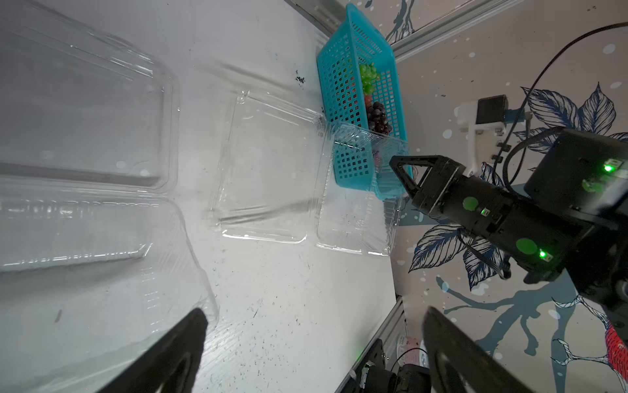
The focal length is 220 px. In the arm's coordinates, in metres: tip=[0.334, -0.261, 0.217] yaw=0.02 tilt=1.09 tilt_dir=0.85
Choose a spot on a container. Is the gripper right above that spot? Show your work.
Container: at (103, 277)
Going straight down, the gripper lands at: (150, 280)
Gap right in the image ≈ -0.036 m
Gap up in the image ≈ 0.006 m
Image right, in the arm's axes = (cos(yaw), sin(yaw)) = (cos(0.02), sin(0.02)) = (1.000, 0.020)
Image up, in the arm's axes = (-sin(yaw), cos(yaw)) = (-0.020, 1.000)
Move = gap right · image right + gap up · image up = -0.036 · (1.000, 0.020) + 0.006 · (-0.020, 1.000) = (-0.036, 0.005) m
Goal = tip + move = (0.334, -0.261) + (-0.036, 0.005) = (0.298, -0.256) m
Length of the move = √((-0.036)² + 0.005²) = 0.036 m
Lined up (within 0.02 m)? 0.036 ≥ 0.02, so no
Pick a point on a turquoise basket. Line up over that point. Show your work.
Turquoise basket: at (343, 102)
Going straight down, the gripper lands at: (150, 280)
Gap right in the image ≈ 0.268 m
Gap up in the image ≈ 0.298 m
Image right, in the arm's axes = (cos(yaw), sin(yaw)) = (cos(0.02), sin(0.02)) = (1.000, 0.020)
Image up, in the arm's axes = (-sin(yaw), cos(yaw)) = (-0.020, 1.000)
Move = gap right · image right + gap up · image up = 0.268 · (1.000, 0.020) + 0.298 · (-0.020, 1.000) = (0.262, 0.303) m
Goal = tip + move = (0.334, -0.261) + (0.262, 0.303) = (0.596, 0.042) m
Length of the move = √(0.262² + 0.303²) = 0.401 m
Lined up before moving (within 0.02 m)? 0.401 ≥ 0.02, so no
